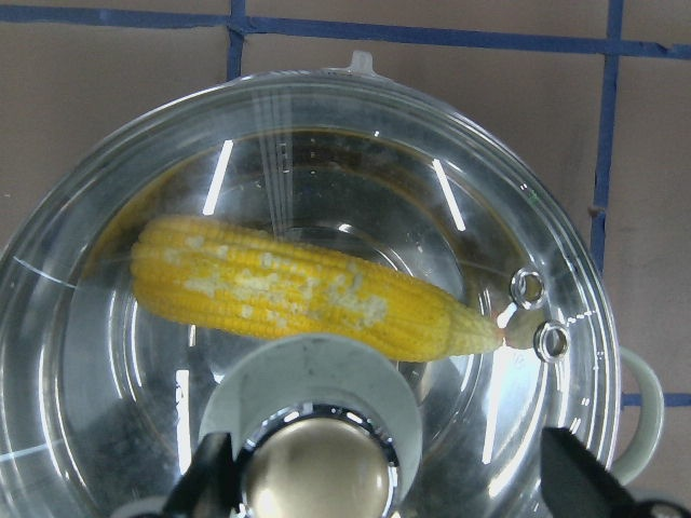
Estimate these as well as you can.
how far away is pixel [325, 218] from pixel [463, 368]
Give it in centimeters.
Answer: About 11.2 centimeters.
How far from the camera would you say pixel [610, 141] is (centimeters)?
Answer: Its depth is about 33.2 centimeters.
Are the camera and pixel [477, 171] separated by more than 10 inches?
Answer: no
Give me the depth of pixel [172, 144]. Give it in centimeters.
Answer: 18.4 centimeters.
